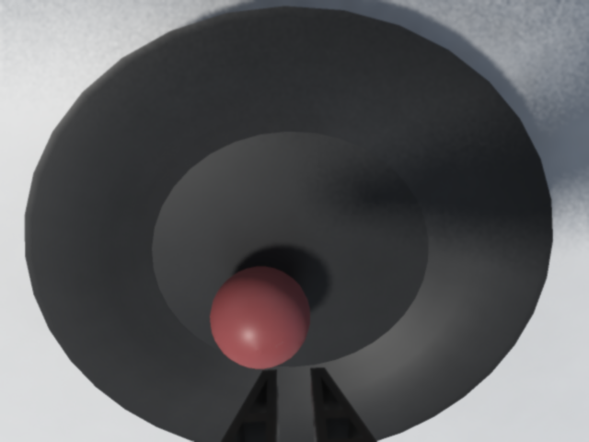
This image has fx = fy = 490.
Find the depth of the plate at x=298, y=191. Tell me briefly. It's roughly 8.1 inches from the lens.
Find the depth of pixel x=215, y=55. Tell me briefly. Around 6.6 inches.
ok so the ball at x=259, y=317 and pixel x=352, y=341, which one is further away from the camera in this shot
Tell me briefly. That would be pixel x=352, y=341.
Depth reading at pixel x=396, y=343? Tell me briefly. I'd say 9.6 inches.
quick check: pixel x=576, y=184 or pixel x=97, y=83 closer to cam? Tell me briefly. Pixel x=97, y=83.
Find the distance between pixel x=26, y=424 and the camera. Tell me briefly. Roughly 10.7 inches from the viewpoint.
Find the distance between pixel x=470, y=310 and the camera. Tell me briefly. 8.9 inches, roughly.
